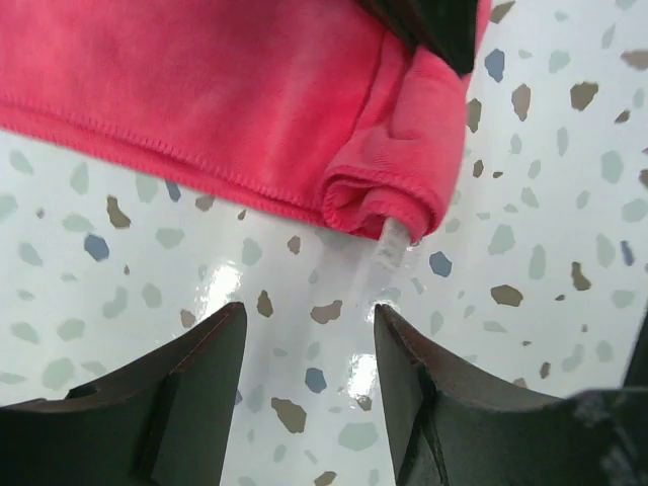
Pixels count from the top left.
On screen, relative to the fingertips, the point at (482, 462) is lower.
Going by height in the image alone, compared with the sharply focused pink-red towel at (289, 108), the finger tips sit lower.
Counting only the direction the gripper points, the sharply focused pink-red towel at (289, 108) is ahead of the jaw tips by 0.118 metres.
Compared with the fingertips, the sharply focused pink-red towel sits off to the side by 0.014 metres left.
